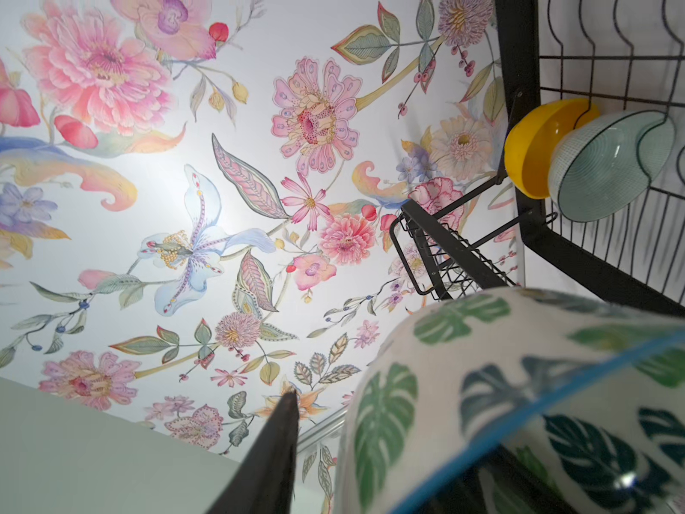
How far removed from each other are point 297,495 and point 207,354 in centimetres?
51.7

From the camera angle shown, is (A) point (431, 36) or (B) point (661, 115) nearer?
(B) point (661, 115)

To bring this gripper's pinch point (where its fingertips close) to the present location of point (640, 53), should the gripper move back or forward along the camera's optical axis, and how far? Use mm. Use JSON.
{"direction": "forward", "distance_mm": 159}

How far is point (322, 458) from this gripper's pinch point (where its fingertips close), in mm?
921

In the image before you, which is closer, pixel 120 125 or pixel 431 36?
pixel 120 125

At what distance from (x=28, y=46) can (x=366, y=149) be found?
0.41m

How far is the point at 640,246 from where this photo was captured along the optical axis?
14.66 inches

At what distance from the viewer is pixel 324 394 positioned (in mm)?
826

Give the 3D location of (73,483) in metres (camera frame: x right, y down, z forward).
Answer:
(-0.469, 0.368, 0.513)

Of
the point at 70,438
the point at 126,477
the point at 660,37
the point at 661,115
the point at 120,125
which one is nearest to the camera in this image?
the point at 660,37

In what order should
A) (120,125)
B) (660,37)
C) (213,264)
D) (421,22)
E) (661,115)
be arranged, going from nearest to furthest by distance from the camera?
(660,37), (661,115), (120,125), (421,22), (213,264)

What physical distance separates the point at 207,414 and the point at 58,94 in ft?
2.17

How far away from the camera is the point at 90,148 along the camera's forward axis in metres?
0.35

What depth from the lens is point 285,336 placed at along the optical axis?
654 mm

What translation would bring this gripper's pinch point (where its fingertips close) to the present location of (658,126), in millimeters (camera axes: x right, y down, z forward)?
(305, -164, 178)

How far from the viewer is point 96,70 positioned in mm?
310

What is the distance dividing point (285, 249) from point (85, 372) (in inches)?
16.58

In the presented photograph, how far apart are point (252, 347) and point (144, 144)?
425mm

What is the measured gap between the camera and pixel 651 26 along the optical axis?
238 millimetres

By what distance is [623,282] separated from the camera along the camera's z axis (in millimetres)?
405

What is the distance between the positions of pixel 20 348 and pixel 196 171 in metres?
0.40

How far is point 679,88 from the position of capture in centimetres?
24.6

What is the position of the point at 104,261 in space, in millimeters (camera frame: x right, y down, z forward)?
(-359, 6, 432)

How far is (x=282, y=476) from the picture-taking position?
76mm

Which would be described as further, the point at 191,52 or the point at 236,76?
the point at 236,76

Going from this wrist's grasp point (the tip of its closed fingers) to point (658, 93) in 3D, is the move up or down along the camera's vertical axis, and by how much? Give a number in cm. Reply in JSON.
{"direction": "up", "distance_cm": 18.7}

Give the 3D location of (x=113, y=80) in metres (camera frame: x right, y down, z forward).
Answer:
(-0.263, -0.190, 0.320)
